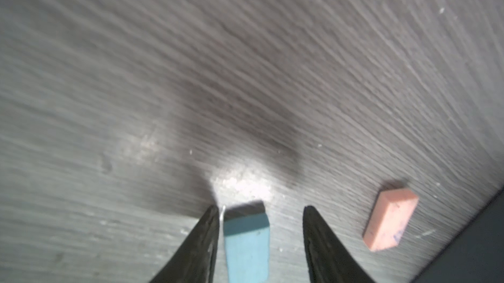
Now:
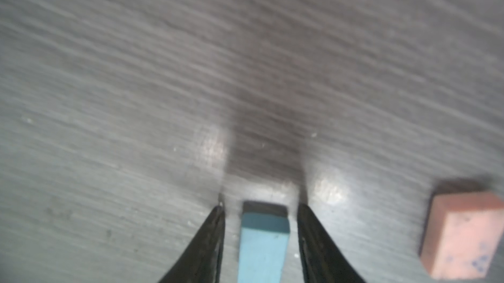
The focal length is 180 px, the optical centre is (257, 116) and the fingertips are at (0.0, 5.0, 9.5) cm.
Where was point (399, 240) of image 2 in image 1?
[353, 226]
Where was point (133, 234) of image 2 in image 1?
[101, 253]
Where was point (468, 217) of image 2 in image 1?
[399, 205]
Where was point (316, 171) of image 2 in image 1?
[314, 174]
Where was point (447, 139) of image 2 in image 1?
[394, 153]
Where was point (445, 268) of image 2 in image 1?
[380, 242]
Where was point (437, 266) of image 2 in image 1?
[376, 241]
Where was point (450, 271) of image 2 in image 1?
[382, 244]
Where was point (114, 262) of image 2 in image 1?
out of view
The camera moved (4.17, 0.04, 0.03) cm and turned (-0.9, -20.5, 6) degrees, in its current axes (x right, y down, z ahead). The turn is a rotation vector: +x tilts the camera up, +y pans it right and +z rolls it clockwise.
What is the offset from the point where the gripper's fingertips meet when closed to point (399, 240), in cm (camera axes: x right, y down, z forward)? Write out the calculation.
Same point in image 1: (353, 226)
Lens distortion: small
Corrected for the turn = (353, 226) rotated by (0.9, 20.5, -6) degrees = (476, 241)
Disparity in x = 476 - 399 = 77 px
Pixels from centre = 476 - 257 = 219 px
Depth = (focal length * move right - pixels from centre * move ahead) / disparity = (180 * 4.17 - 219 * 0.03) / 77 = (750.6 - 6.57) / 77 = 744.03 / 77 = 9.7 cm
Right of the camera ≈ 7.6 cm
Down from the camera ≈ 6.3 cm
From the fingertips = (right, down, depth) - fingertips = (7.6, 6.3, 9.7) - (0.0, 5.0, 9.5) = (7.6, 1.3, 0.2) cm
Would closing now pinch that exact spot? no
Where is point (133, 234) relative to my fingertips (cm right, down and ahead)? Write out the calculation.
Same point in image 1: (101, 253)
Lens distortion: small
Corrected for the turn = (101, 253) rotated by (0.9, 20.5, -6) degrees = (202, 234)
Disparity in x = 202 - 133 = 69 px
Pixels from centre = 202 - 257 = -55 px
Depth = (focal length * move right - pixels from centre * move ahead) / disparity = (180 * 4.17 - (-55) * 0.03) / 69 = (750.6 - (-1.65)) / 69 = 752.25 / 69 = 10.9 cm
Right of the camera ≈ -7.6 cm
Down from the camera ≈ 6.7 cm
From the fingertips = (right, down, depth) - fingertips = (-7.6, 6.7, 10.9) - (0.0, 5.0, 9.5) = (-7.6, 1.7, 1.4) cm
Would closing now pinch that exact spot? no
